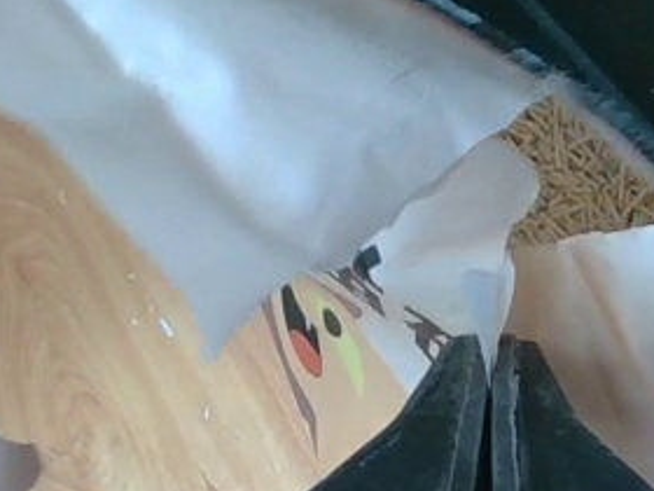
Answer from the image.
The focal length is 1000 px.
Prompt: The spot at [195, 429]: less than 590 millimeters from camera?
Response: Yep.

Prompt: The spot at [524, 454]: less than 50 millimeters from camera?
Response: Nope.

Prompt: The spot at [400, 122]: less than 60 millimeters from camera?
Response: Nope.

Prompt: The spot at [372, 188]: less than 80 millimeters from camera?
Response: Nope.

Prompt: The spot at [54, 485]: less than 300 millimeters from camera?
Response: Nope.

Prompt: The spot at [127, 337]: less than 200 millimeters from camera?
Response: Nope.

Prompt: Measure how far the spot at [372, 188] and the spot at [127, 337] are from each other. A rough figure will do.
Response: 263 millimeters.

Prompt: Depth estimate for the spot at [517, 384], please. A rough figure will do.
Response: 121 millimeters.

